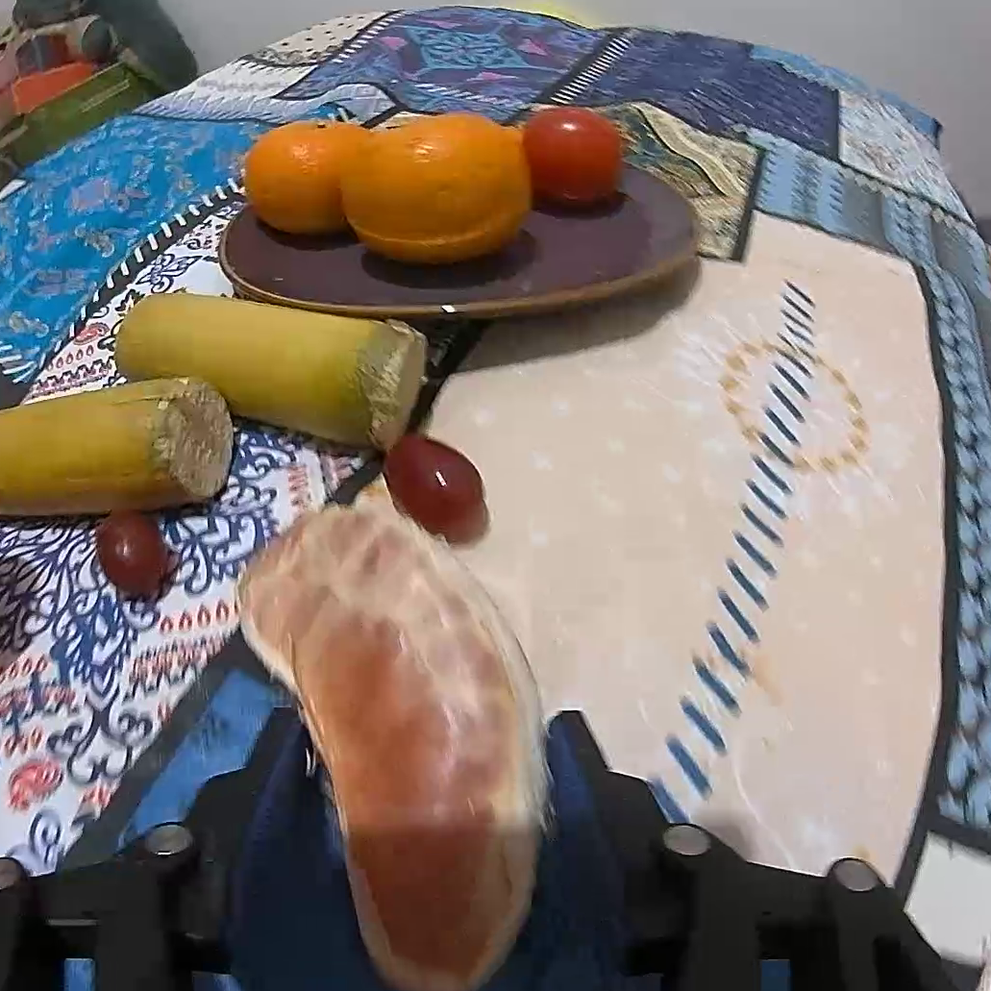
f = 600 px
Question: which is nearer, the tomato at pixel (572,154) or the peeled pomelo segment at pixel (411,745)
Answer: The peeled pomelo segment is closer to the camera.

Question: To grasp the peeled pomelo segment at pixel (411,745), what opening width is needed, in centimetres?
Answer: My estimate is 4.0 centimetres.

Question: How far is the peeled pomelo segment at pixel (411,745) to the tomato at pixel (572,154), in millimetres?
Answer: Approximately 232 millimetres.

